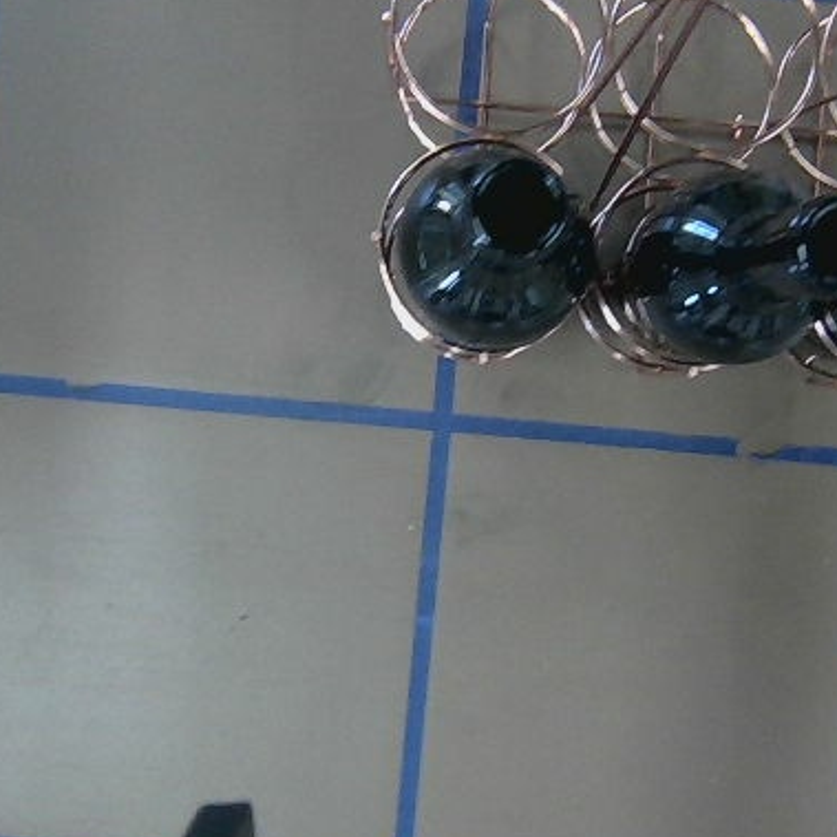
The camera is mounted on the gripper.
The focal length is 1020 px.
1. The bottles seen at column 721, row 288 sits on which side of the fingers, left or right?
right
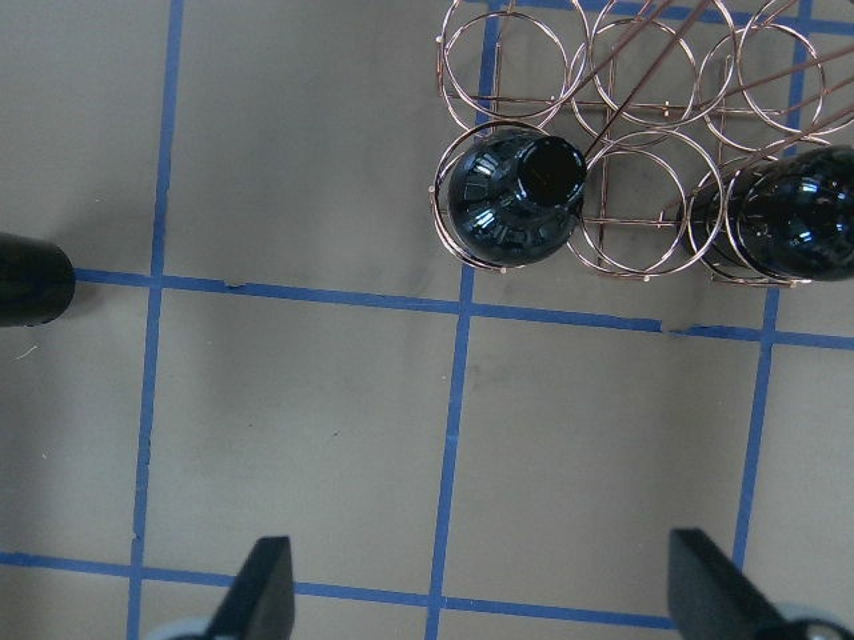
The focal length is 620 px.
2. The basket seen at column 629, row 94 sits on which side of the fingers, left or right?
right
